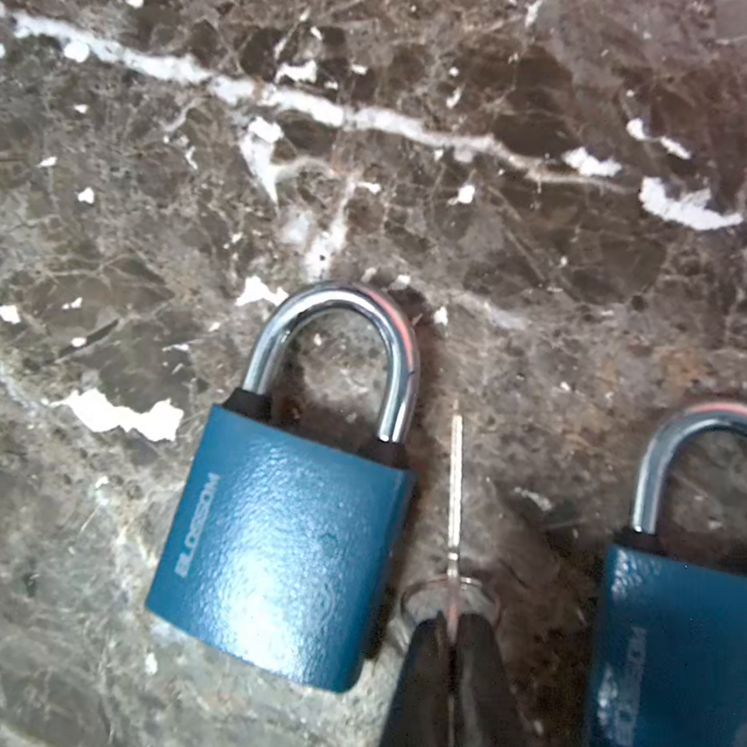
> If the thin silver key at pixel (456, 483) is towed to the right on screen, is it being pulled toward the blue metal padlock?
(A) no
(B) yes
A
> Suppose the blue metal padlock gets carried past the thin silver key at pixel (456, 483) to its far side. Would it go right or left across the image?
(A) left
(B) right
B
